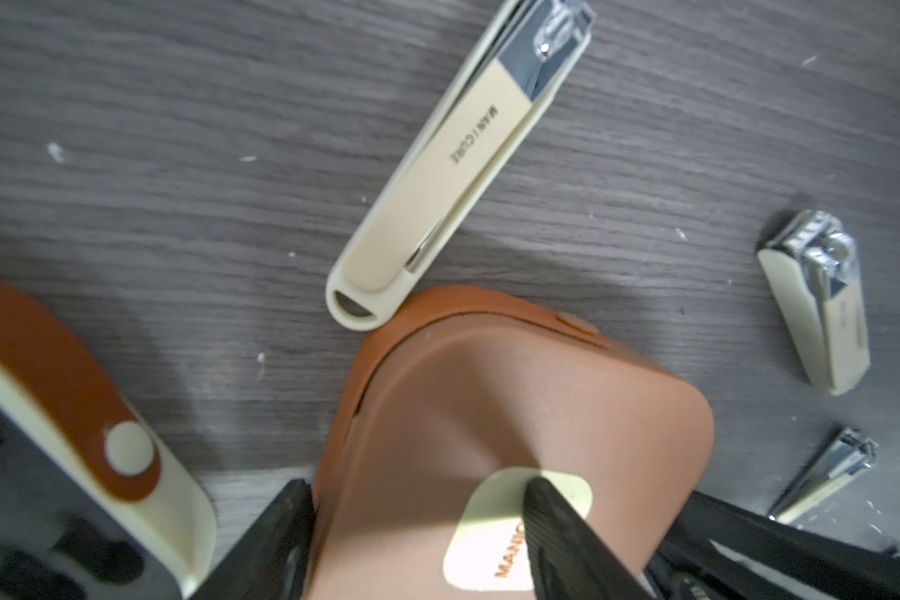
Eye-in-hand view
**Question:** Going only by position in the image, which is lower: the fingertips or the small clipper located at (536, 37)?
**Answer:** the fingertips

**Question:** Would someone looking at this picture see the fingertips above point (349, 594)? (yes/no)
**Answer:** yes

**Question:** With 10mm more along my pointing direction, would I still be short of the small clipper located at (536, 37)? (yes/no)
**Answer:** yes

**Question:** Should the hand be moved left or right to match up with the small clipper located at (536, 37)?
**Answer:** right

